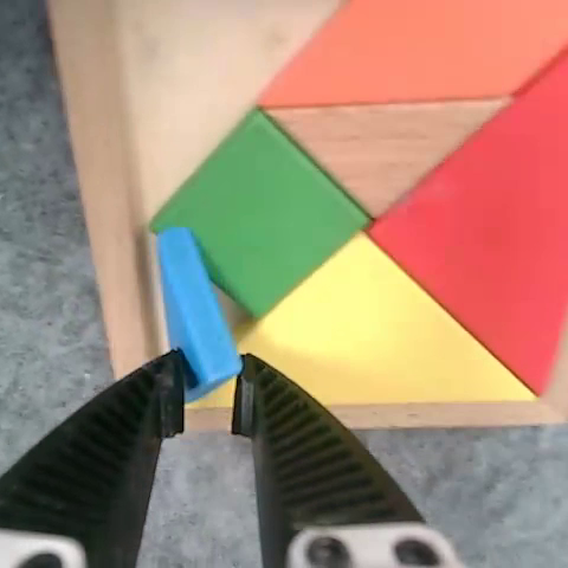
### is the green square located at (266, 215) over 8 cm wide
no

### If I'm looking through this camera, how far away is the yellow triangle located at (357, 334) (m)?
0.134 m

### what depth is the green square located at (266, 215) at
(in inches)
4.7 in

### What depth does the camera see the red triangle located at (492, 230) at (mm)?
120 mm

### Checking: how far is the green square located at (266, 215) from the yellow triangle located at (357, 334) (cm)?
4.0 cm

